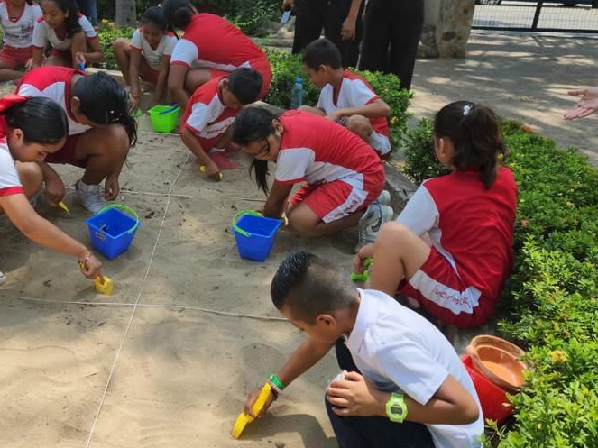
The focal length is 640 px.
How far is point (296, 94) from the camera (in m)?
4.945
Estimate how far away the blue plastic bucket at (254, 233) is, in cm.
330.5
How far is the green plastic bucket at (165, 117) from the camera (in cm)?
495.3
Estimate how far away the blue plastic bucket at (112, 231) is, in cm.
334.2
